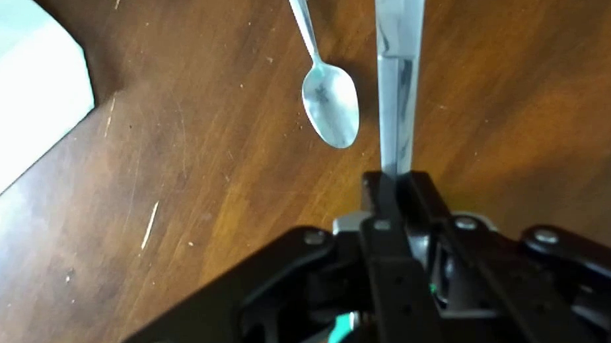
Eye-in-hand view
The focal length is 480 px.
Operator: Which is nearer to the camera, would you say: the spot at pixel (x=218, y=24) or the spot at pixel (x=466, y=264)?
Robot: the spot at pixel (x=466, y=264)
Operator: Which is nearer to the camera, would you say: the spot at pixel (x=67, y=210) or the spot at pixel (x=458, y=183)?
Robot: the spot at pixel (x=458, y=183)
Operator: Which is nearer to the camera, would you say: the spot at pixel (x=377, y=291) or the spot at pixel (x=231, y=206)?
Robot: the spot at pixel (x=377, y=291)
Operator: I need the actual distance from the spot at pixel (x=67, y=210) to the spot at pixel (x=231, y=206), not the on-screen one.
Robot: 13.5 centimetres
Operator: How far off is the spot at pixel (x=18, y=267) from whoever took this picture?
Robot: 41.6 centimetres
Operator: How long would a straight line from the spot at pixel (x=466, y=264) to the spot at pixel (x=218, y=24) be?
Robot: 25.0 centimetres
